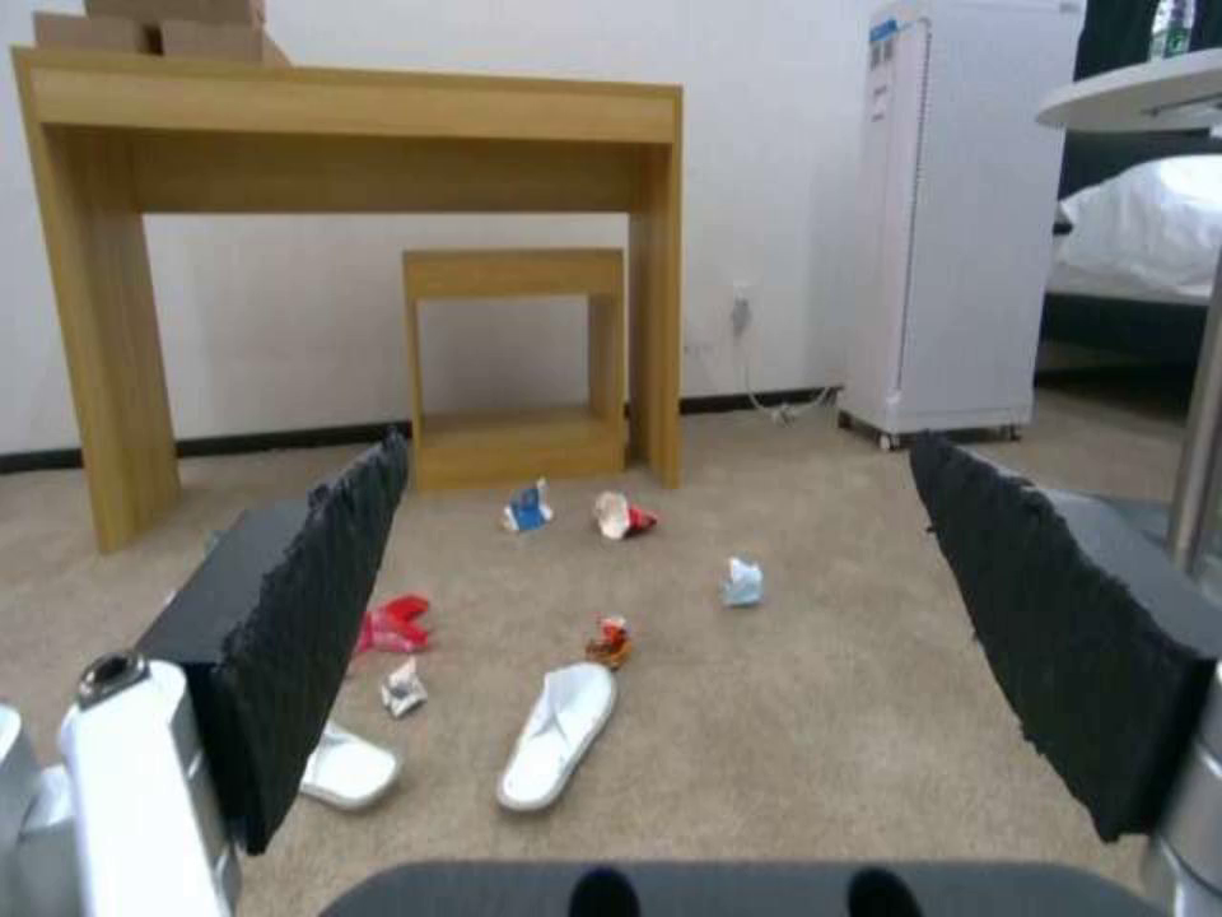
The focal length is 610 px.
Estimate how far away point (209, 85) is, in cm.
124.3
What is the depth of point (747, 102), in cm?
218.1
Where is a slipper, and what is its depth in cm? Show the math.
Position in the image: (556, 736)
Edge pixels: (526, 812), (592, 663)
Span in the image = √((592 - 526)² + (812 - 663)²) = 163 px
Actual span ≈ 23.0 cm
Depth = focal length · actual span / span in the image = 610 · 23.0 / 163 = 86.1 cm
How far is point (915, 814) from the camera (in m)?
0.743
